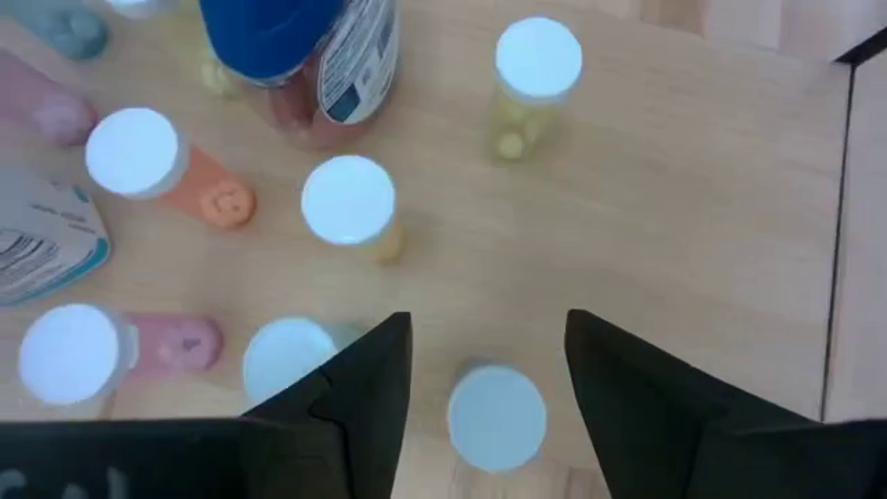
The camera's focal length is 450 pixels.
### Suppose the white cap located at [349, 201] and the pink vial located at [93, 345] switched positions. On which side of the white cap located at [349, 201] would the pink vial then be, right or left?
right

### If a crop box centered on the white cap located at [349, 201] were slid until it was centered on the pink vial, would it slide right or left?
left

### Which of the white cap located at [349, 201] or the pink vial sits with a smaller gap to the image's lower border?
the pink vial

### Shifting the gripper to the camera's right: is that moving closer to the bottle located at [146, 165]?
no

